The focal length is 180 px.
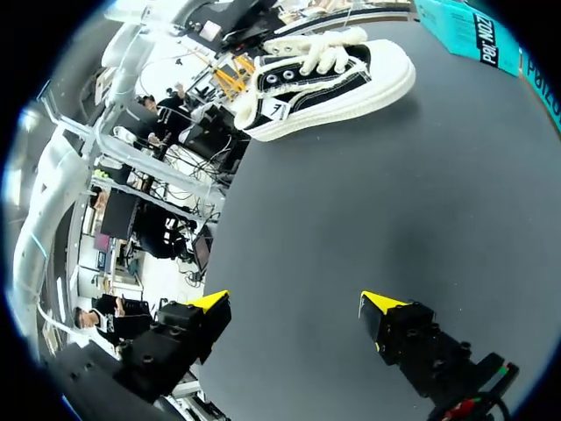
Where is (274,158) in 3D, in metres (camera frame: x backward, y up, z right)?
(-0.286, 0.106, -0.028)

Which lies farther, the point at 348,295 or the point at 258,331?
the point at 258,331

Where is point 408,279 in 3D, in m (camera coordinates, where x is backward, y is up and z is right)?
(-0.147, -0.053, 0.112)

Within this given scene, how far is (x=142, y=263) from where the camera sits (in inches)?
110.13

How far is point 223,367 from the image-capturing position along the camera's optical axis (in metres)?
0.23

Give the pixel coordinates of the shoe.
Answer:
(324, 74)

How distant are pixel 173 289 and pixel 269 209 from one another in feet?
7.43

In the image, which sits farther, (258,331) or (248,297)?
(248,297)

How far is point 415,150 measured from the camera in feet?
0.56

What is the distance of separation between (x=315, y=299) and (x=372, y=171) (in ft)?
0.53

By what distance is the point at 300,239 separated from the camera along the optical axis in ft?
0.72

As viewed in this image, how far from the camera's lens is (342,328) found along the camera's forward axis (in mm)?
165

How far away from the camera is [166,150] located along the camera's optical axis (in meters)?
1.07

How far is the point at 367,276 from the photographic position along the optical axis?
16.9cm

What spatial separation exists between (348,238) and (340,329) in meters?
0.10

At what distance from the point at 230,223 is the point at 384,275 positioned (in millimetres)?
241

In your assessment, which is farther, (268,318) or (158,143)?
(158,143)

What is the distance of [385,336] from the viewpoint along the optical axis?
0.07 meters
